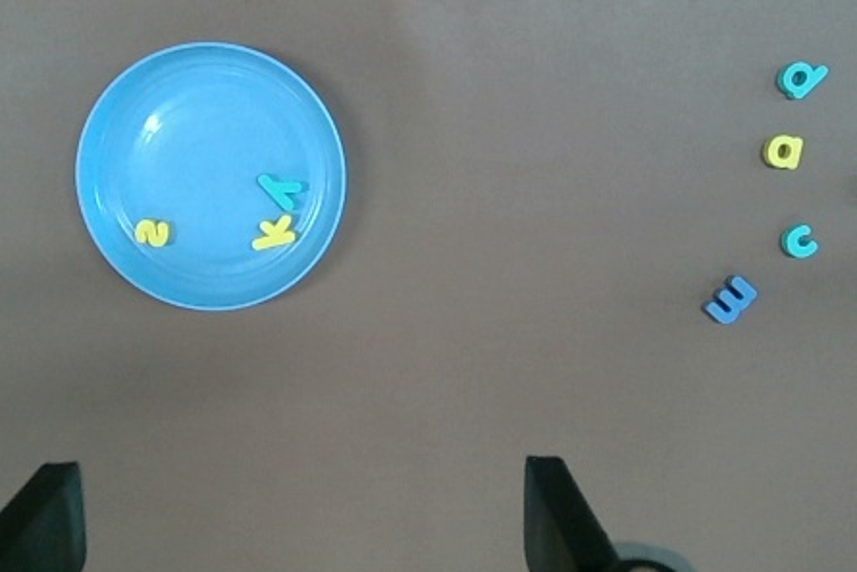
Operator: How far left or right of the fingertips is the blue plate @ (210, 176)?
Robot: Left: 10 centimeters
Operator: Still short of the blue plate after the jaws advance 90 centimeters straight ahead?
Robot: No
Operator: In the hand cam, gripper up or down to aim squarely at the blue plate?
Robot: Up
